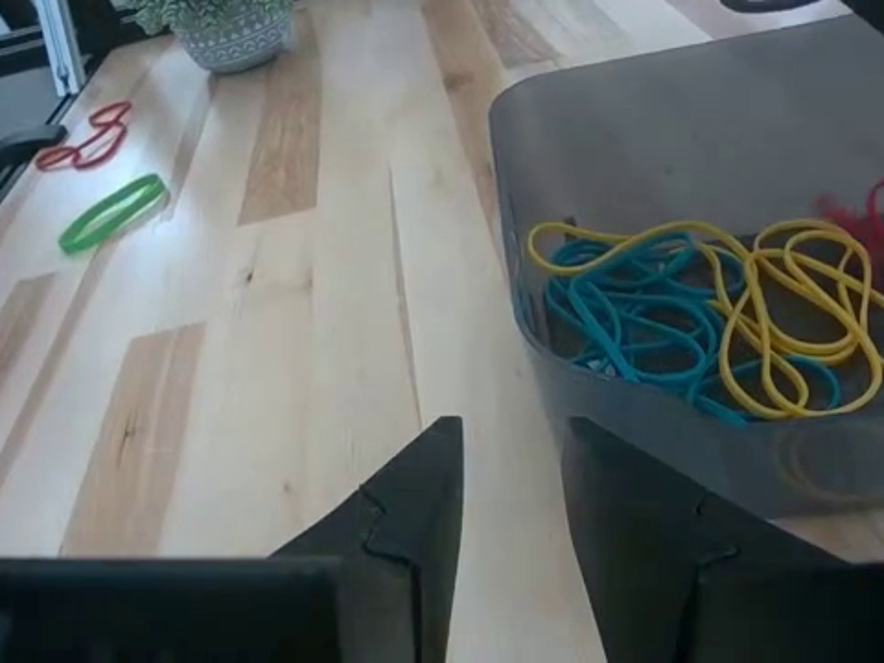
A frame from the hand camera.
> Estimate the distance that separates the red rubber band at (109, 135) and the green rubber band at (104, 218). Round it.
5 inches
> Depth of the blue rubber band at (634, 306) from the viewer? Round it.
9 inches
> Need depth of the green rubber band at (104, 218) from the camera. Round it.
14 inches
